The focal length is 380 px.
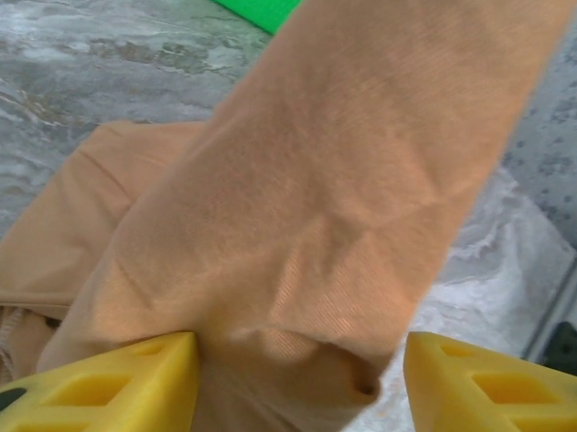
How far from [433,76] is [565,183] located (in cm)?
68.6

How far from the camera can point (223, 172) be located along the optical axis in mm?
74

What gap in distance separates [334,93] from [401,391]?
334mm

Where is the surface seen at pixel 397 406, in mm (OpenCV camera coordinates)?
(93, 163, 324)

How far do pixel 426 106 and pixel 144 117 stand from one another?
339 mm

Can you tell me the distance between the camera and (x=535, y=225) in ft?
1.816

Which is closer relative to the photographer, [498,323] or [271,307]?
[271,307]

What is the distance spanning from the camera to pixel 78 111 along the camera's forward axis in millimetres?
328

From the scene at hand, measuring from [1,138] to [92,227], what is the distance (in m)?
0.112

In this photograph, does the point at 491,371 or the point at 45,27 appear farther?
the point at 45,27

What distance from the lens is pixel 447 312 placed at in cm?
39.9

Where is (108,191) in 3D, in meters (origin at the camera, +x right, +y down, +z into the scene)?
(-0.136, -0.019, 0.288)

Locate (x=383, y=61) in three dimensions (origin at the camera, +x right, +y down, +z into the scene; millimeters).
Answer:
(16, -25, 62)

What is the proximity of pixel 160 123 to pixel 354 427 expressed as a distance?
0.313 m

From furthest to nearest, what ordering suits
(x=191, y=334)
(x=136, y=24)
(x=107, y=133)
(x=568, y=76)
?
(x=568, y=76)
(x=136, y=24)
(x=107, y=133)
(x=191, y=334)

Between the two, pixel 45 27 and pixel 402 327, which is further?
pixel 45 27

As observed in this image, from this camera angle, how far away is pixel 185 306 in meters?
0.084

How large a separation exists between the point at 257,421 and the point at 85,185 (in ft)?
0.801

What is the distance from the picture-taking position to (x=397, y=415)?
32.1cm

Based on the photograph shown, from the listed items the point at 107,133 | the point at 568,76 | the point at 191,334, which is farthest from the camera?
the point at 568,76

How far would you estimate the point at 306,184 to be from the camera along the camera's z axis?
7.1 cm

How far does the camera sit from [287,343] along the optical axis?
3.25 inches

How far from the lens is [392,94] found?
0.063 meters
